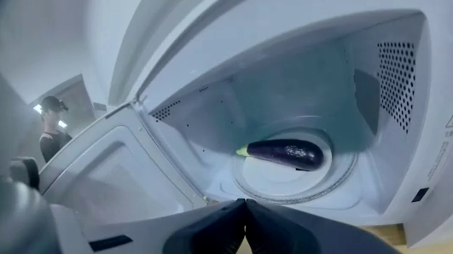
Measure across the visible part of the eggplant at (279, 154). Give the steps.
Physical span ~ 4.1 cm
Endpoints: (278, 163), (283, 139)
Span in pixels = sqrt((283 - 278)**2 + (163 - 139)**2) = 25 px
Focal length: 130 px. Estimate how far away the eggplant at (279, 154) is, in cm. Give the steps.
Distance = focal length * physical span / span in pixels = 130 * 4.1 / 25 = 21.3 cm
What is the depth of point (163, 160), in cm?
19.3
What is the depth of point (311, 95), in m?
0.282
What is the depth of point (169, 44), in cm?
8.1
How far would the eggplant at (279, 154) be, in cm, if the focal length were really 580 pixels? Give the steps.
Distance = focal length * physical span / span in pixels = 580 * 4.1 / 25 = 95.1 cm
